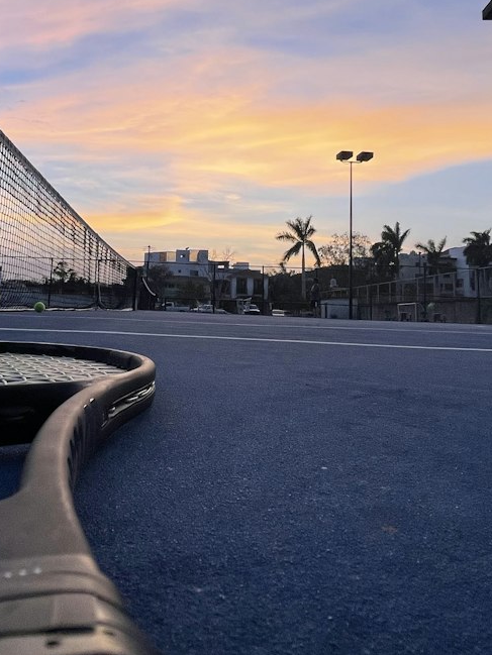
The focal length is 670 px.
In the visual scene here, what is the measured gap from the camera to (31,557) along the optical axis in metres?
0.62

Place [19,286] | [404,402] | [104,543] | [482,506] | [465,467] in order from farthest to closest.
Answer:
[19,286], [404,402], [465,467], [482,506], [104,543]

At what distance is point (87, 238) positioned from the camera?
20.9m

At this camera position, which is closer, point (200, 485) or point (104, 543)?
point (104, 543)

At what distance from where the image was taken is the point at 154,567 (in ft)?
3.32

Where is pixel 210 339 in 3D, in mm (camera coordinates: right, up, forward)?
(-325, -84, 5854)

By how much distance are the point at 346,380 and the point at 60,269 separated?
59.0 ft

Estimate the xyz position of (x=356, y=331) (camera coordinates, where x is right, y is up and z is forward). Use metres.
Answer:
(1.30, -0.01, 8.44)

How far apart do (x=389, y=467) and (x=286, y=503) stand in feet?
1.24

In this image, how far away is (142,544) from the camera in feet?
3.59

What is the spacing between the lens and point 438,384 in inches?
122

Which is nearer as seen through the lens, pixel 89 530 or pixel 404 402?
pixel 89 530

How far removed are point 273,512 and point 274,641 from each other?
445 millimetres

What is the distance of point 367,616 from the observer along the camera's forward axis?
93 centimetres

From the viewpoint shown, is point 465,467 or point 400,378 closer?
point 465,467

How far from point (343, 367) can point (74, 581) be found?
310 centimetres

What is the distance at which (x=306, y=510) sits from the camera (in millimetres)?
1313

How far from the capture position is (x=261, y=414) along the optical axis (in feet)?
7.28

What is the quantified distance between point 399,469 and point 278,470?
0.92 ft

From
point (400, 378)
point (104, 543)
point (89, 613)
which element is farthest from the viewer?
point (400, 378)

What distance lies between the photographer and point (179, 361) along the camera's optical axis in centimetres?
377

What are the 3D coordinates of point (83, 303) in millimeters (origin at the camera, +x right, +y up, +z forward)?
(-6019, 928, 24087)

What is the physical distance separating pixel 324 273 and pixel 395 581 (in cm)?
6676
